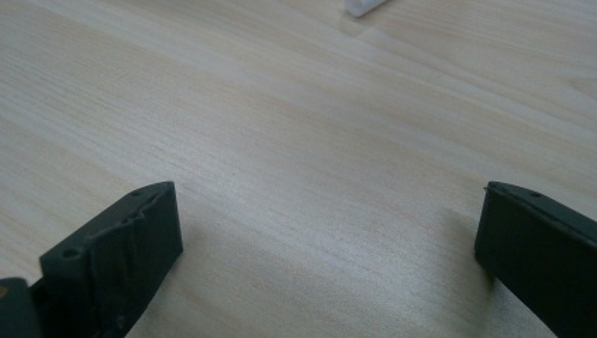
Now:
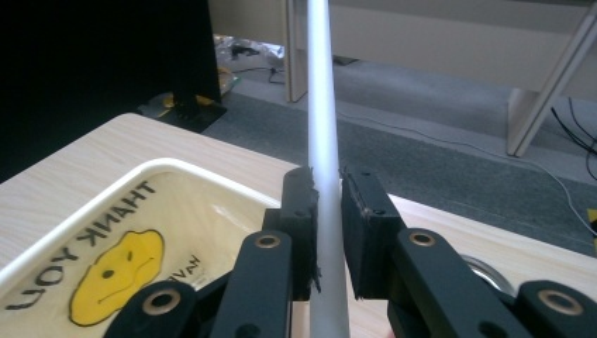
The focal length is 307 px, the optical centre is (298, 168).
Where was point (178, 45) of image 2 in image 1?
out of view
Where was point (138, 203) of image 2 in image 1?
out of view
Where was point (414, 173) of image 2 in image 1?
out of view
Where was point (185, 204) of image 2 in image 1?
out of view
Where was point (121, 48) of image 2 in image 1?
out of view
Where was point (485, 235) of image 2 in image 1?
out of view
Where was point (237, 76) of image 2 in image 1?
out of view
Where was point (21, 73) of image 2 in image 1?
out of view
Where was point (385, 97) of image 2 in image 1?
out of view
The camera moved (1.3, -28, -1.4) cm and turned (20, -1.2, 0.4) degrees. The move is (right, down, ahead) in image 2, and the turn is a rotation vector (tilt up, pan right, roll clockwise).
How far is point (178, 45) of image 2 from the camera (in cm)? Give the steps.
Match in image 1: out of view, so can't triangulate
Estimated depth ≈ 138.8 cm
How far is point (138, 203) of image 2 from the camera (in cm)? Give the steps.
Match in image 1: out of view, so can't triangulate
Estimated depth ≈ 24.8 cm
